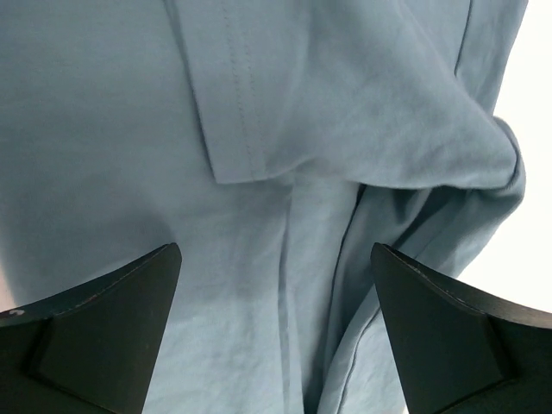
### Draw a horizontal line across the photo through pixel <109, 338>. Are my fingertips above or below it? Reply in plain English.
The fingertips appear above pixel <109, 338> in the photo.

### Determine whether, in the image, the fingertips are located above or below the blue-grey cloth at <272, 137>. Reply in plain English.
In the image, the fingertips are below the blue-grey cloth at <272, 137>.

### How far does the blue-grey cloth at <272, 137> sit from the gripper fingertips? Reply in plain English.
Distance from the fingertips to the blue-grey cloth at <272, 137>: 4.9 cm.

